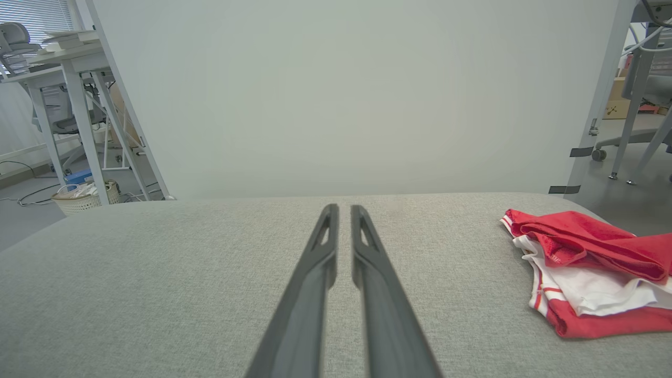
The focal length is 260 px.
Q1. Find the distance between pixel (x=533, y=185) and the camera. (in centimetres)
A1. 61.4 centimetres.

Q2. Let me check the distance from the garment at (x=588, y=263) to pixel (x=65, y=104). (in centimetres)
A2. 330.4 centimetres.

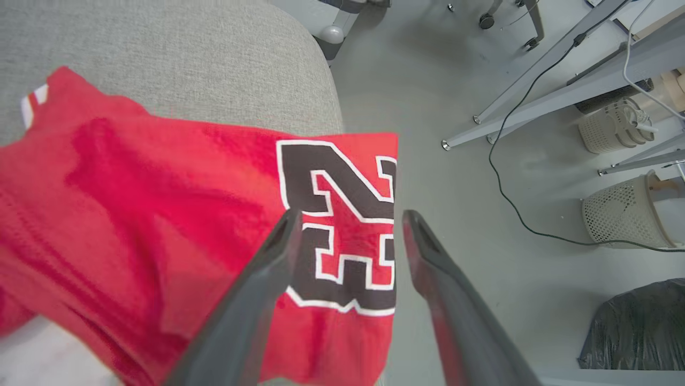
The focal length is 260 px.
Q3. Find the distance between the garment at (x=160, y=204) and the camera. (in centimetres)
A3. 15.3 centimetres.

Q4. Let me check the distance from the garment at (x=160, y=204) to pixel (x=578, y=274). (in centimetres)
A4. 151.5 centimetres.

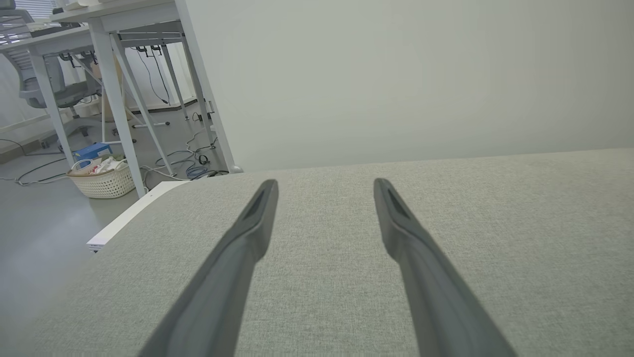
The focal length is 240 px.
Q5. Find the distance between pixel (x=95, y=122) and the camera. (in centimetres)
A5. 231.2 centimetres.

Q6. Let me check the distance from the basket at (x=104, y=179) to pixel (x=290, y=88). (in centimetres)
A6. 115.0 centimetres.

